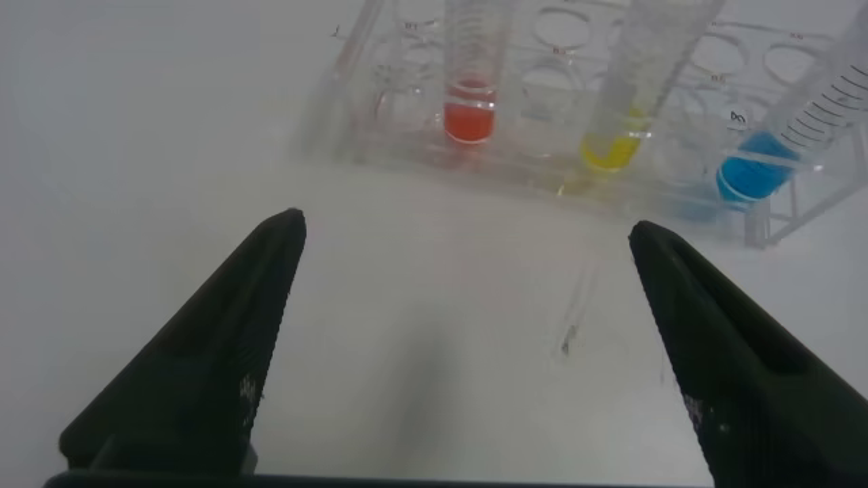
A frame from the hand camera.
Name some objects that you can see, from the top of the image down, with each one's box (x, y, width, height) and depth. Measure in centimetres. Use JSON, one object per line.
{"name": "tube with yellow liquid", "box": [579, 0, 145, 172], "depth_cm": 16.7}
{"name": "clear plastic tube rack", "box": [305, 0, 563, 247], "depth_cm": 29.4}
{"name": "tube with blue liquid", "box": [716, 4, 152, 198], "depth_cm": 16.7}

